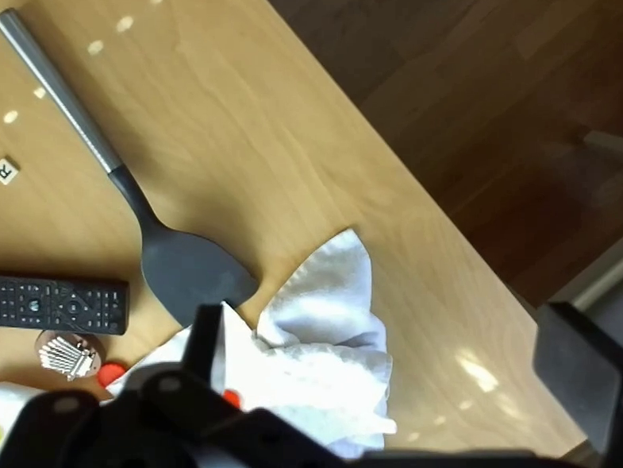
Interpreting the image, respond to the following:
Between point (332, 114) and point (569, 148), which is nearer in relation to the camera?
point (332, 114)

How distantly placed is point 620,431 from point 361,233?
0.494 m

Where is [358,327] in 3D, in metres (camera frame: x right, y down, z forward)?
(0.046, 0.093, 0.578)

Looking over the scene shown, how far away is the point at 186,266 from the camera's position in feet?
1.806

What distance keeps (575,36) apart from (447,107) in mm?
309

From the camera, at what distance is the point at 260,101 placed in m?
0.542

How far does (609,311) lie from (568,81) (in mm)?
619

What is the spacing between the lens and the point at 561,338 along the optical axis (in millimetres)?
150

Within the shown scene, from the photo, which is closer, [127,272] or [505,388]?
[127,272]

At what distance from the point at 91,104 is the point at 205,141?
109mm

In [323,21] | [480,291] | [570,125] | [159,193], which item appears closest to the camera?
[159,193]

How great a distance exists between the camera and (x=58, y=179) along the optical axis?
21.40 inches

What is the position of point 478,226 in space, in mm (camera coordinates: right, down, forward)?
(403, -18, 1439)

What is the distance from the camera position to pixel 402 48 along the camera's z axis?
130.8 centimetres

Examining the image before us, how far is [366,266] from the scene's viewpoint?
58.6 centimetres

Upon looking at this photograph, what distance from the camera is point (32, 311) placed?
54.9 cm

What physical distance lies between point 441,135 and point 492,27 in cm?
24.9

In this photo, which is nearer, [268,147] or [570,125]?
[268,147]

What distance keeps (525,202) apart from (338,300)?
3.285 feet

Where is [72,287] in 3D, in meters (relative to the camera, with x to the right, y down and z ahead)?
(-0.231, 0.051, 0.547)

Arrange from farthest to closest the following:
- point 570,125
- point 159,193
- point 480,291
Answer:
point 570,125 → point 480,291 → point 159,193

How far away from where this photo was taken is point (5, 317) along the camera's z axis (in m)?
0.547

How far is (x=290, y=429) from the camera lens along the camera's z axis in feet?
0.304
